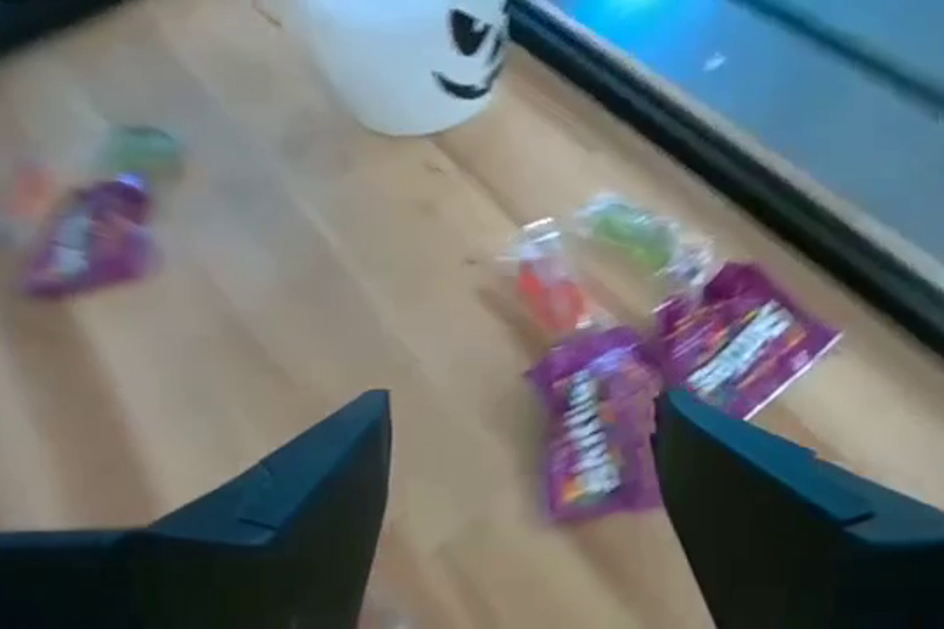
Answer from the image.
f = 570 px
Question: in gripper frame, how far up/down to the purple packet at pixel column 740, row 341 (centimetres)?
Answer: It's 5 cm down in the gripper's frame.

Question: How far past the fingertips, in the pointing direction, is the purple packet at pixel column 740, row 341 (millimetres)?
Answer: Approximately 148 mm.

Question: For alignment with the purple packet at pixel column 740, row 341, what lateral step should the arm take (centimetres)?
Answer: Something like 11 cm right.

